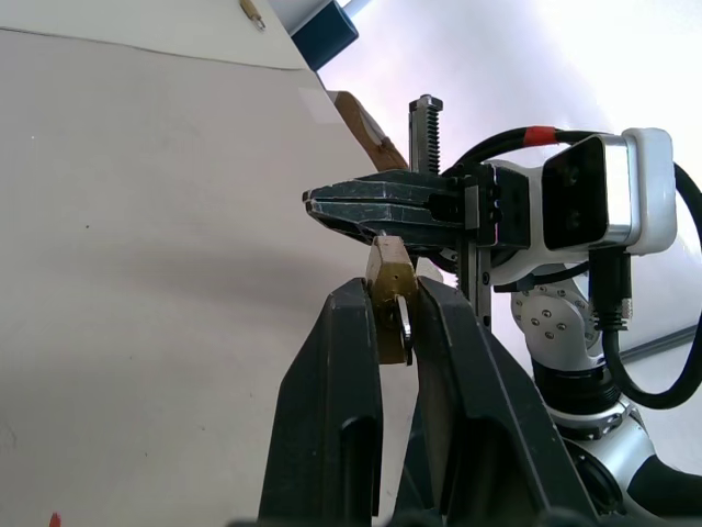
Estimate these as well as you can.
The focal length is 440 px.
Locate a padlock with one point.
(389, 280)
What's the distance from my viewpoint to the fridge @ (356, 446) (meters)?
No fridge visible.
